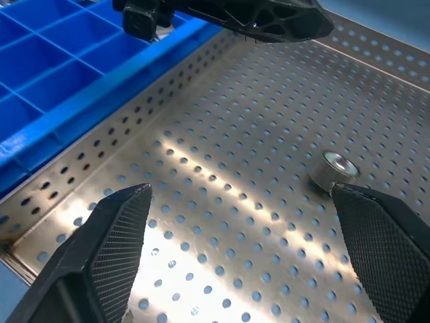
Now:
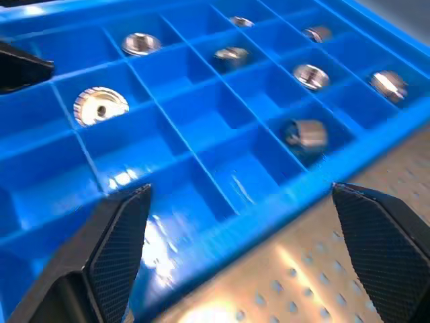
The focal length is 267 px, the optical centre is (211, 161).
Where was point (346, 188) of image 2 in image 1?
on the gripper
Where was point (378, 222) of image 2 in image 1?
on the gripper
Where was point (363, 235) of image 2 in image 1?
on the gripper
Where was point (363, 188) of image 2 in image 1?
on the gripper
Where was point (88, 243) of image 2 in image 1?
on the gripper
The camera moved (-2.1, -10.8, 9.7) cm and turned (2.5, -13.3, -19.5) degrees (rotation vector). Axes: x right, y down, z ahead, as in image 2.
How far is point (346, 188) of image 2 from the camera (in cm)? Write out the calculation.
In image 1: it moves with the camera, so can't triangulate
Depth by eye: about 9.6 cm
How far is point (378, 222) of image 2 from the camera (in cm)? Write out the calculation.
In image 1: it moves with the camera, so can't triangulate
Depth by eye: about 7.6 cm
